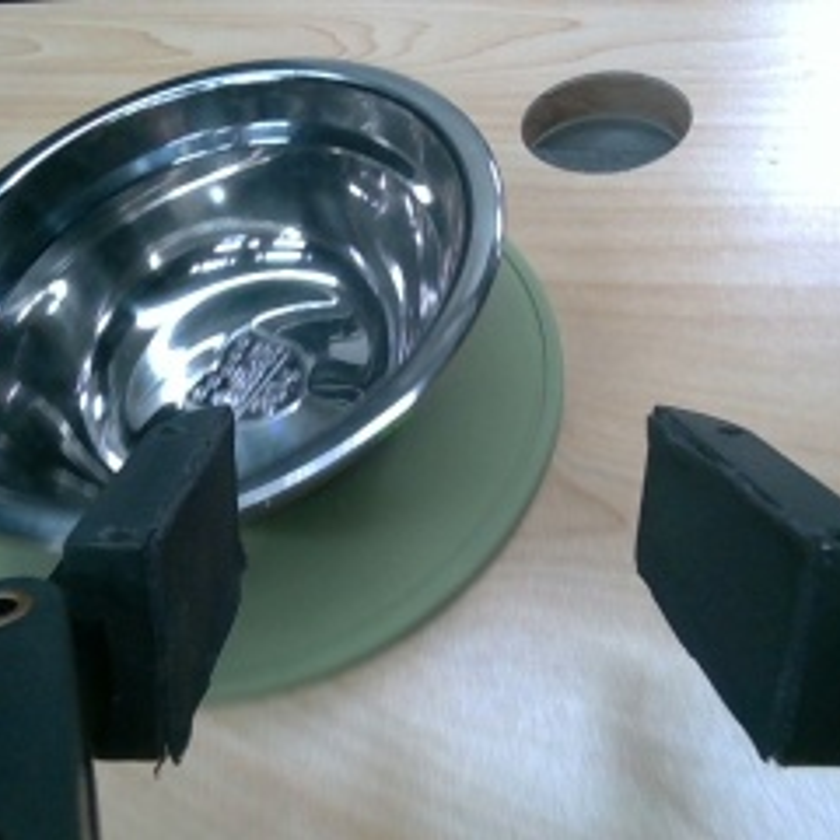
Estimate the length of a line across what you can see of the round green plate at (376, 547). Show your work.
Real size ~ 11.0 cm
Edge pixels: (217, 698), (559, 343)
Size in pixels = sqrt((559 - 217)**2 + (698 - 343)**2) = 493 px
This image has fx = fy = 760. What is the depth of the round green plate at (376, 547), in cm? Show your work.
Depth = focal length * real size / size in pixels = 760 * 11.0 / 493 = 17.0 cm
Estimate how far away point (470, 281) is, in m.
0.141
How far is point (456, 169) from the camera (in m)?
0.160
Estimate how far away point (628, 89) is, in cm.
24.7
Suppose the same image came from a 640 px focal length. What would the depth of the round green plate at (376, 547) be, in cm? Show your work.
Depth = focal length * real size / size in pixels = 640 * 11.0 / 493 = 14.3 cm
